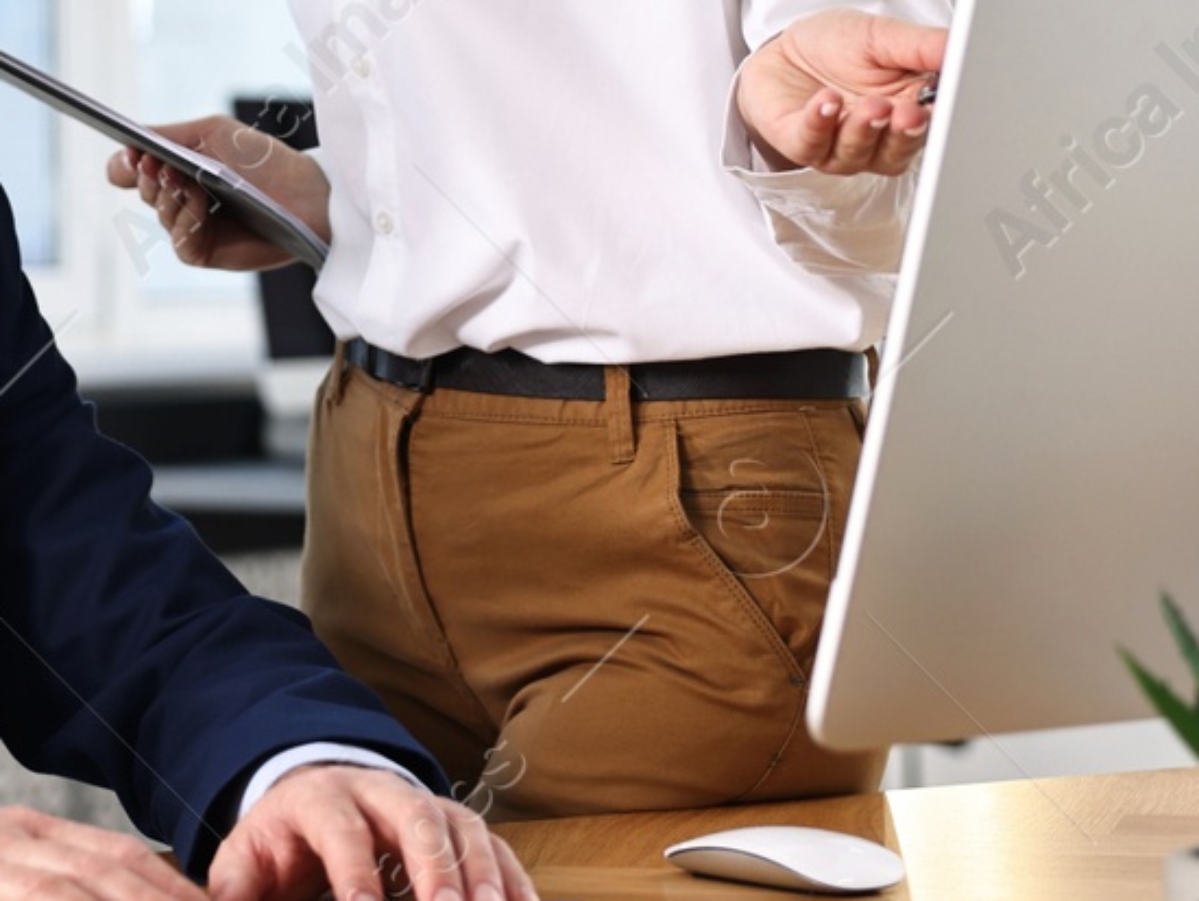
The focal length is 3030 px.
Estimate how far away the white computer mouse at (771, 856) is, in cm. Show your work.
Opposite edges: (665, 850), (905, 873)
Physical size ≈ 10.8 cm
Size in the image = sqrt((905 - 665)^2 + (873 - 850)^2) = 241 px
Distance from the camera = focal length * physical size / size in the image = 3030 * 10.8 / 241 = 135.8 cm
